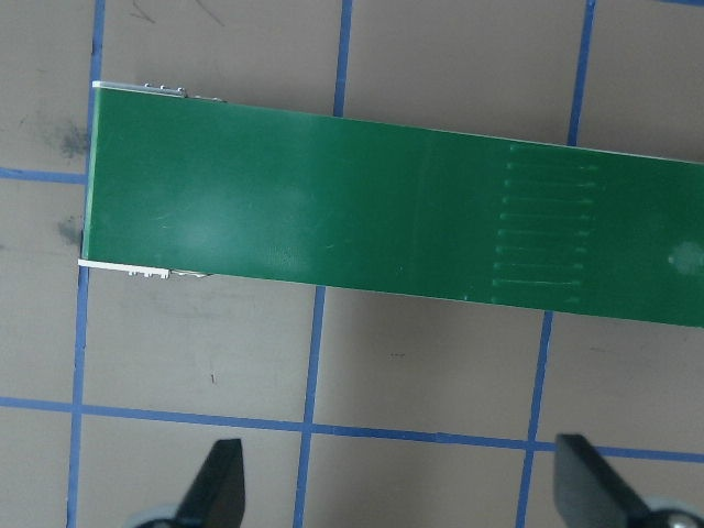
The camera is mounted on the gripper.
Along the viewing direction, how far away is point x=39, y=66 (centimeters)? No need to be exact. approx. 50 cm
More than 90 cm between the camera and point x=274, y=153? no
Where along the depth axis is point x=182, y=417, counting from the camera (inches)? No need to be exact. approx. 21 in
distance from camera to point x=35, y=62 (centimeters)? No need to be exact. approx. 50 cm
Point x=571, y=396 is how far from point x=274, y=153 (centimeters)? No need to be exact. approx. 39 cm
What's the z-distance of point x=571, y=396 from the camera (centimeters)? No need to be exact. approx. 54 cm
